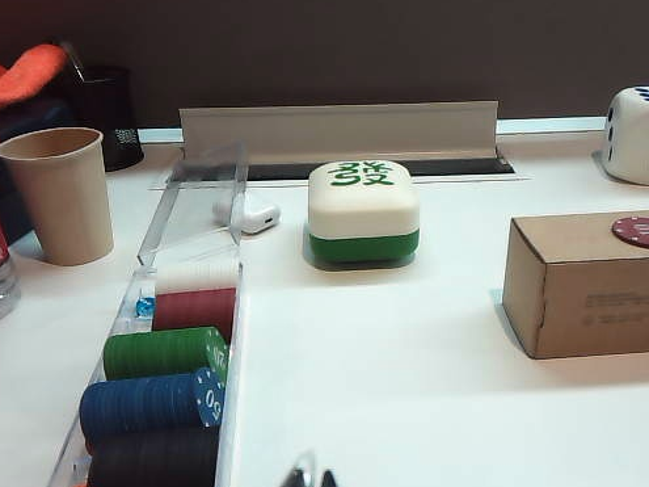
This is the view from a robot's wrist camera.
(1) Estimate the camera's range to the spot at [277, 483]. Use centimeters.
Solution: 29.2 centimeters.
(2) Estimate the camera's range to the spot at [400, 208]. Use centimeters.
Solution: 44.5 centimeters.
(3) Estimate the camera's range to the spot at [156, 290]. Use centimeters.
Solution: 38.2 centimeters.
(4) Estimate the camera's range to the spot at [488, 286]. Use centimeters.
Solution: 43.6 centimeters.
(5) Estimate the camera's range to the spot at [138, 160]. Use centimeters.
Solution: 72.4 centimeters.
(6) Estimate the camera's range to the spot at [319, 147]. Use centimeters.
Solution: 71.0 centimeters.
